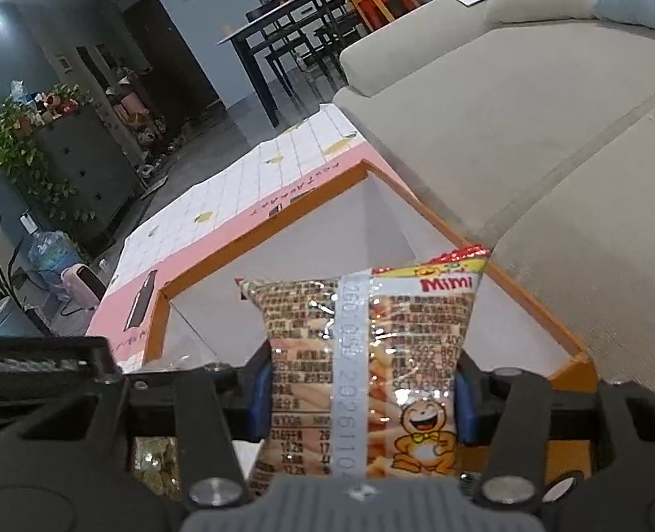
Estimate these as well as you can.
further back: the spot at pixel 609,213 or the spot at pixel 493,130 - the spot at pixel 493,130
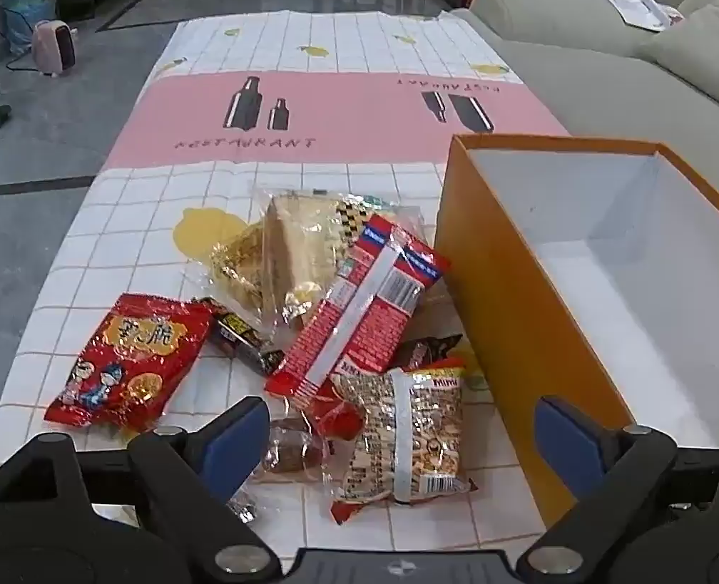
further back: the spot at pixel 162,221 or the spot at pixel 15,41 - the spot at pixel 15,41
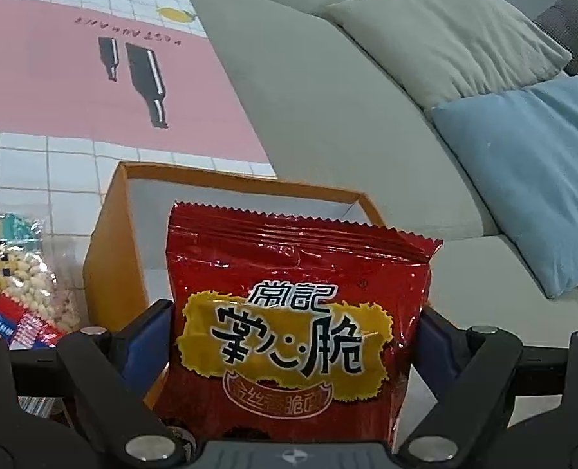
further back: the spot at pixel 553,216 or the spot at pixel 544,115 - the spot at pixel 544,115
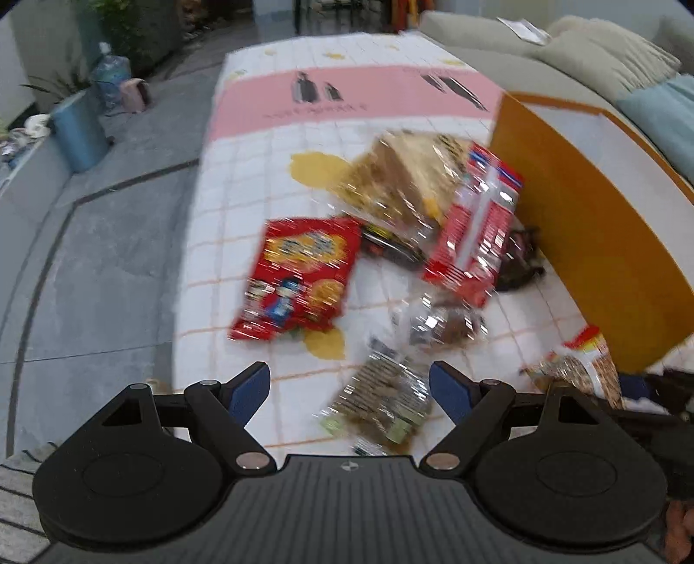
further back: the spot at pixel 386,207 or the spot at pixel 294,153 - the spot at pixel 294,153
